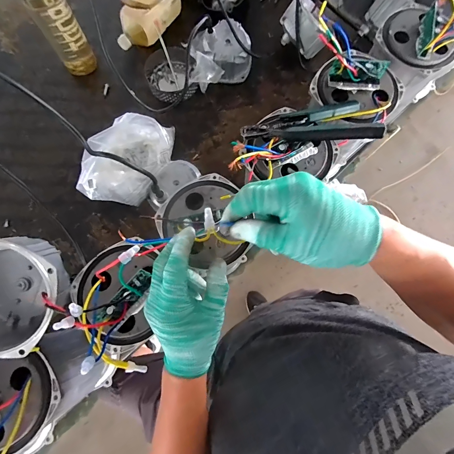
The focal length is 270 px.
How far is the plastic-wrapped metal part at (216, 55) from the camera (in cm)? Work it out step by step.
Opposite edges: (222, 19), (222, 83)
Physical span ≈ 16.3 cm
Span in the image = 83 − 19 = 64 px
Depth = focal length × physical span / span in the image = 270 × 16.3 / 64 = 68.8 cm
